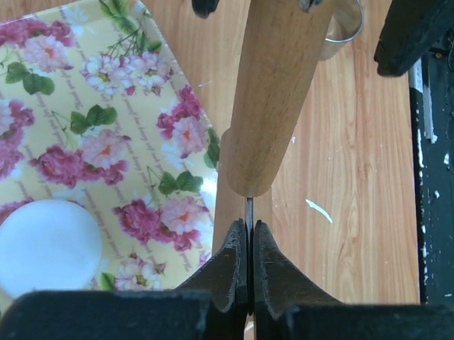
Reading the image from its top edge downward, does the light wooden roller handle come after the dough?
no
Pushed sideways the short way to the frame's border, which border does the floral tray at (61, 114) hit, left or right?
left
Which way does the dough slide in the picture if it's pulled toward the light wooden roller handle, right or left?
right
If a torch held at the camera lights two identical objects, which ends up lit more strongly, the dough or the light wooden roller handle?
the light wooden roller handle
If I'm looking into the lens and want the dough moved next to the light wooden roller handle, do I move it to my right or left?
left
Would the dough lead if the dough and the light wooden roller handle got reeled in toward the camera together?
no
